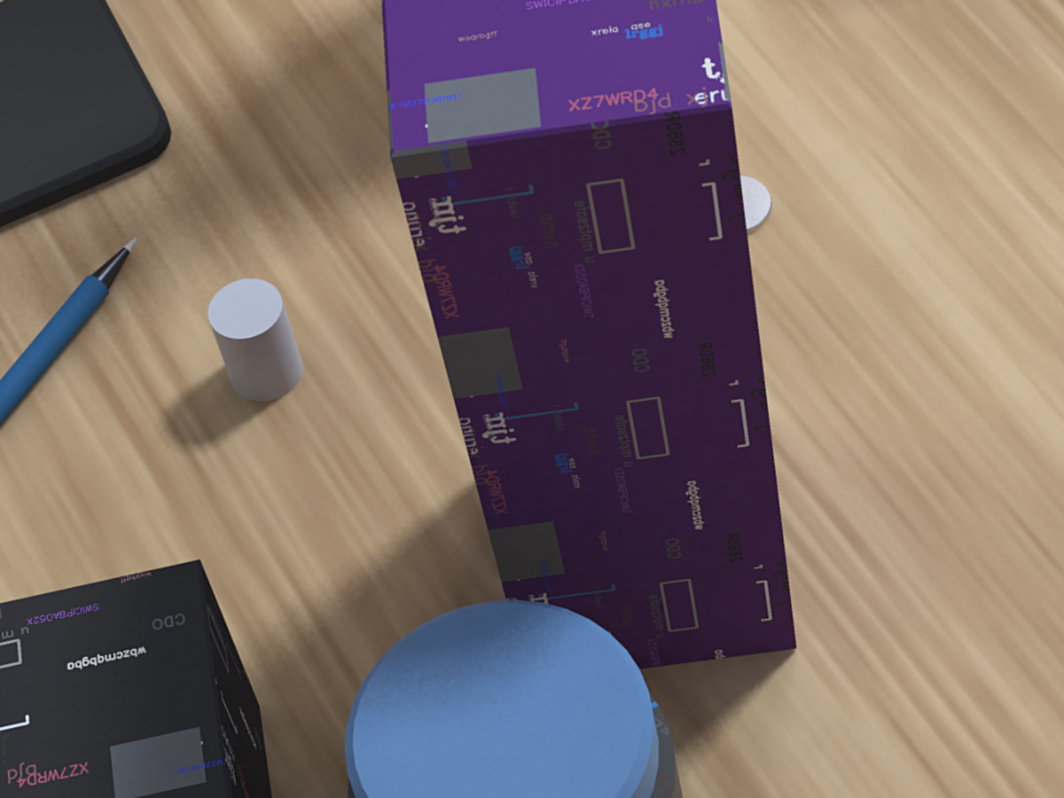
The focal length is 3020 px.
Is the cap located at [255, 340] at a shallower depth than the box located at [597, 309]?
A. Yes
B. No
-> B. No
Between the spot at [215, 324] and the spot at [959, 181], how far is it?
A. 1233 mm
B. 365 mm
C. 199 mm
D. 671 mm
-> C. 199 mm
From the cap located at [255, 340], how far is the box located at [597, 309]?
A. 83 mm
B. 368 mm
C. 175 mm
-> C. 175 mm
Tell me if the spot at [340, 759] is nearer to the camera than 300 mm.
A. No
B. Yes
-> A. No
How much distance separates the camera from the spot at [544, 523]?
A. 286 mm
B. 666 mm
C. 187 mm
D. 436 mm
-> B. 666 mm
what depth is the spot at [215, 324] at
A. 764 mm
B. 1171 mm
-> A. 764 mm
